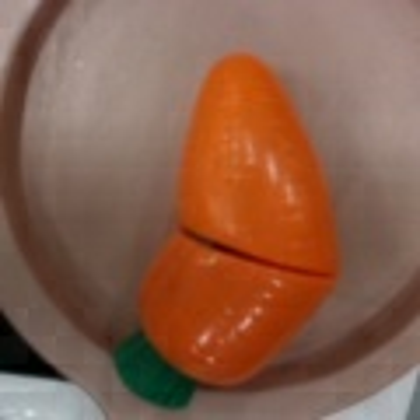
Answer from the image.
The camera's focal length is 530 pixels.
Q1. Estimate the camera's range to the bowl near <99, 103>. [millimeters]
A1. 134 mm

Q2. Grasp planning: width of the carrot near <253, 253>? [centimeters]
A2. 3.5 cm

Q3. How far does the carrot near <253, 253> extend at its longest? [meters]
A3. 0.065 m

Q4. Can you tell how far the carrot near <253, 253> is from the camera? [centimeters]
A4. 11.4 cm

